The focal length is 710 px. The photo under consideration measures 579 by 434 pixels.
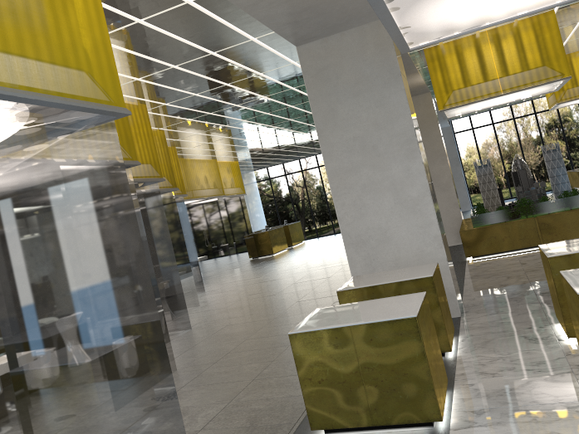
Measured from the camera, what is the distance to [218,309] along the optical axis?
21393 millimetres

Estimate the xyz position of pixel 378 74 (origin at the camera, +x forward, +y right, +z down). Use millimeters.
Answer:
(13471, 1496, -2533)

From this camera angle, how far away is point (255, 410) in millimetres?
9365

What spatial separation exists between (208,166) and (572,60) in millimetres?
15887

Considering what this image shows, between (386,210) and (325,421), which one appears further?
(386,210)

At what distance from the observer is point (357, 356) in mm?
7686

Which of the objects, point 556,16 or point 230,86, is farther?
point 556,16

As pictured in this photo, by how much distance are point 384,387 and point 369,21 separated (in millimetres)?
7734

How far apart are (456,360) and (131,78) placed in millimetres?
8538

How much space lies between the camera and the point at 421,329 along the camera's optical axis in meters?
7.65

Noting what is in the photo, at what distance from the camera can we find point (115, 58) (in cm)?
1291

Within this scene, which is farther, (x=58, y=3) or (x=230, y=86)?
(x=230, y=86)

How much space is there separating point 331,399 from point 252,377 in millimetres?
3712

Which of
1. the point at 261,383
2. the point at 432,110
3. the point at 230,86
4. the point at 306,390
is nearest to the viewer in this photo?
the point at 306,390

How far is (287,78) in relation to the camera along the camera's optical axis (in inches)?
781

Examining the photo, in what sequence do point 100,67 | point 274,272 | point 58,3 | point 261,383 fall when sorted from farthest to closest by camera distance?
point 274,272
point 261,383
point 100,67
point 58,3

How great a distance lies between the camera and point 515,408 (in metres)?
7.95

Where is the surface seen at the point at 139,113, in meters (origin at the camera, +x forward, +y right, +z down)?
(17.59, -3.67, -2.63)

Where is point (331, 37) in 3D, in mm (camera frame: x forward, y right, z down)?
(13603, 708, -3267)

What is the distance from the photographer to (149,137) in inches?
701

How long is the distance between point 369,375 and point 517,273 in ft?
34.5

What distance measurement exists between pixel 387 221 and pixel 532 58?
9.08 meters

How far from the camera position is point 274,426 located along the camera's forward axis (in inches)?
336
